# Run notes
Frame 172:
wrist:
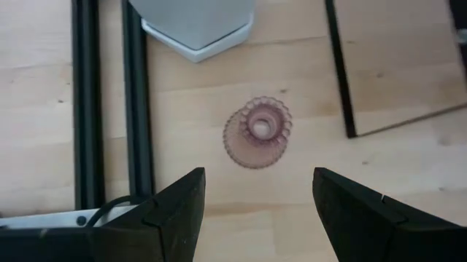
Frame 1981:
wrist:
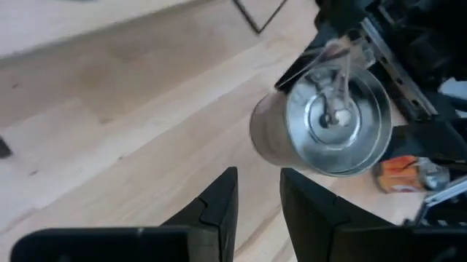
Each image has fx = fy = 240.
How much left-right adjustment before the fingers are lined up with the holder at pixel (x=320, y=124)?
Right by 0.049 meters.
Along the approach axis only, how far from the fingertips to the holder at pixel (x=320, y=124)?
0.059 meters.
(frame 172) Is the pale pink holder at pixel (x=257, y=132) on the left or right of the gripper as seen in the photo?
Right.
